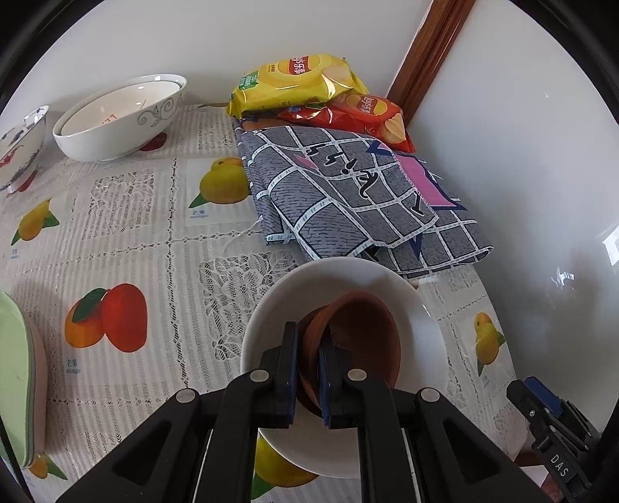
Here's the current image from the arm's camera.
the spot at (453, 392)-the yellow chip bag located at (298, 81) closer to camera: the spot at (453, 392)
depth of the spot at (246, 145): 7.9 in
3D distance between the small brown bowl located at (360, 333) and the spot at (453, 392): 5.5 in
